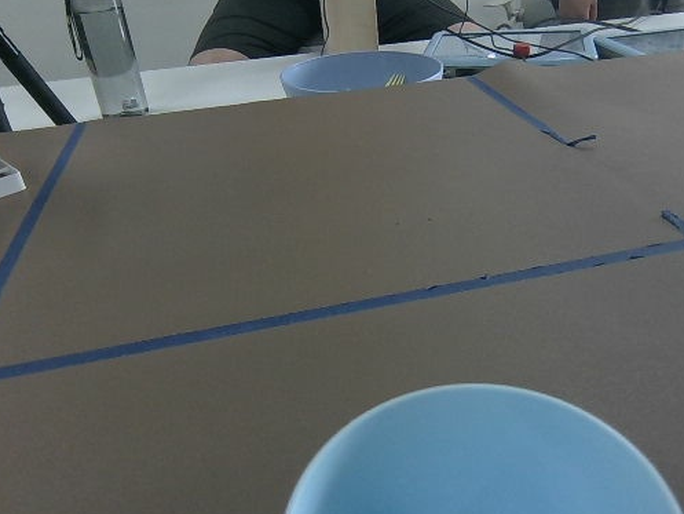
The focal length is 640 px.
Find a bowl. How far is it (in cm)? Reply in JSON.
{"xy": [475, 496], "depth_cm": 16.0}
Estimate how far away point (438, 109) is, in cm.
60.8
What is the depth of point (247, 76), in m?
1.150
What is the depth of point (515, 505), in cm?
15.9
